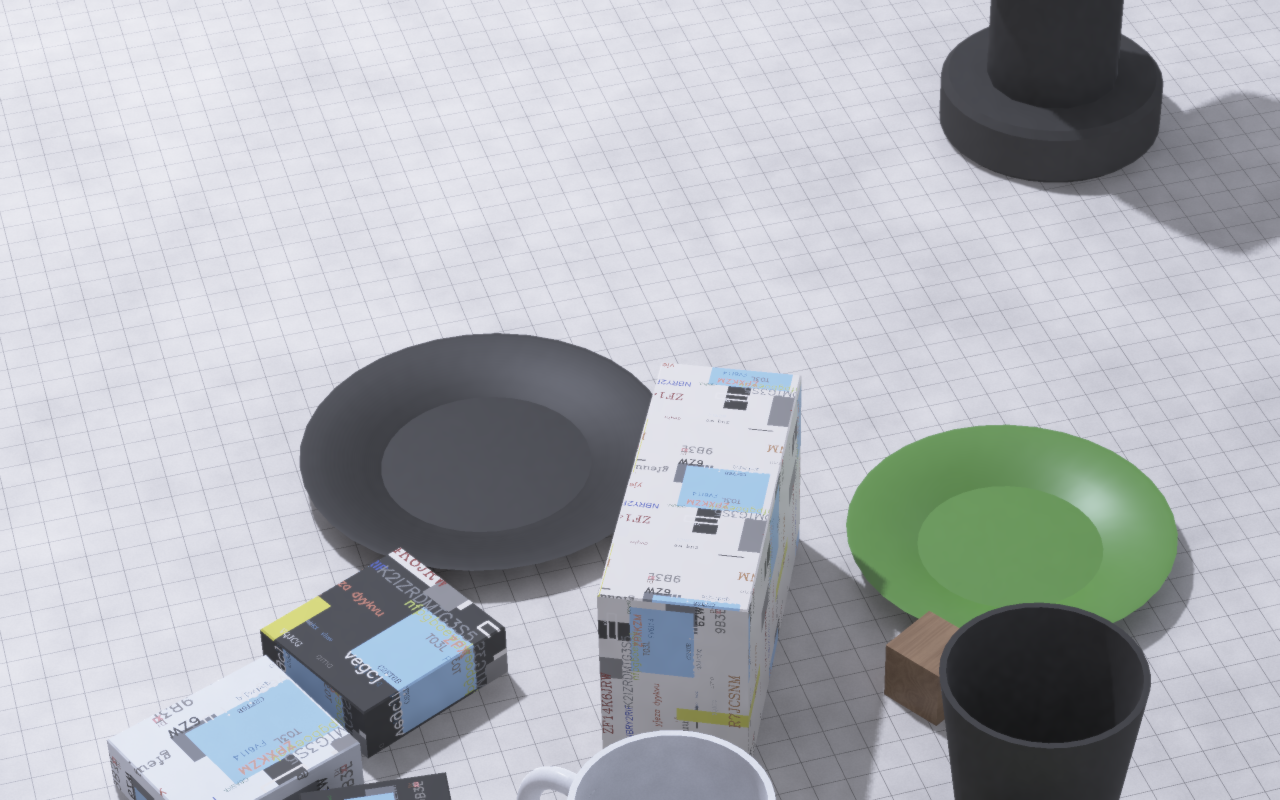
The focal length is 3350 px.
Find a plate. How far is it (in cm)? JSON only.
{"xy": [1010, 525], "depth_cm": 164.8}
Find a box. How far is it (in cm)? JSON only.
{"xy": [702, 556], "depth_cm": 148.6}
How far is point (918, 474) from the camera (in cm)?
166.9
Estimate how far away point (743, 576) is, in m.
1.475
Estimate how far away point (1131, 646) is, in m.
1.429
